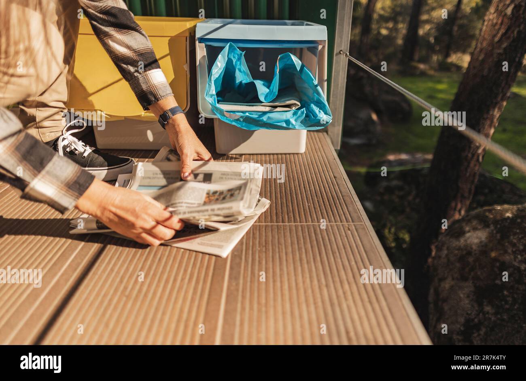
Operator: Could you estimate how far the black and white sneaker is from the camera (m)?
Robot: 1.21
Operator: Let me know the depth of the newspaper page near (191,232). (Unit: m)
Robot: 1.00
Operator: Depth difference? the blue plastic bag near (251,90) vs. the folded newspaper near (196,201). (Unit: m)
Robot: 0.41
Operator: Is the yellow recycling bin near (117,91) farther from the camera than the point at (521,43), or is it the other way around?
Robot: point at (521,43)
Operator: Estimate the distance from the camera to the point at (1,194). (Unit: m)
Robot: 1.17
